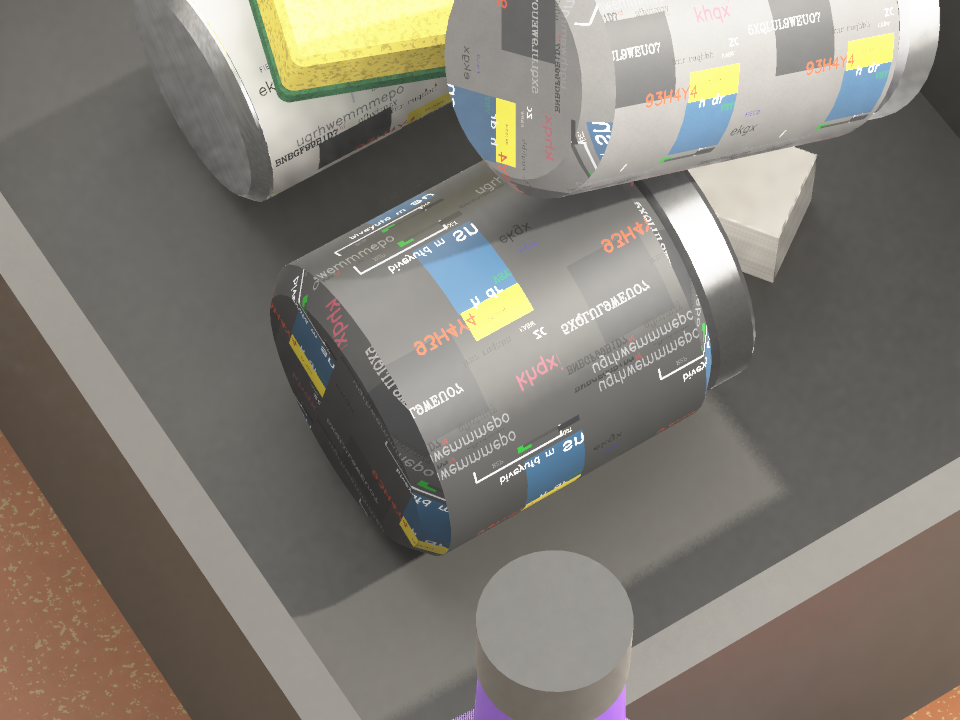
**Question:** Is pixel (433, 235) less than 2000 millimetres out from the lens?
**Answer:** Yes

**Question:** How far away from the viewer does the jar at pixel (506, 343) sit in millimeters? Tell me briefly.
**Answer:** Estimated at 1010 millimetres.

**Question:** Estimate, in the real 3D scene, the distance from pixel (945, 589) to the jar at pixel (506, 343). In millimeters, please. Tell me briefly.
**Answer:** Just about 131 millimetres.

**Question:** Depth reading at pixel (636, 604) in millimeters? Tell me briefly.
**Answer:** Roughly 1065 millimetres from the viewpoint.

**Question:** Checking: how far is pixel (433, 235) from pixel (911, 129) in millimeters? Tell me briefly.
**Answer:** They're about 190 millimetres apart.

**Question:** What's the distance to pixel (878, 668) from the camera position in millimeters? Tell me briefly.
**Answer:** It's 1006 millimetres away.

**Question:** which one closer to camera, pixel (911, 129) or pixel (945, 589)? Tell me briefly.
**Answer:** It looks like pixel (945, 589) is nearer.

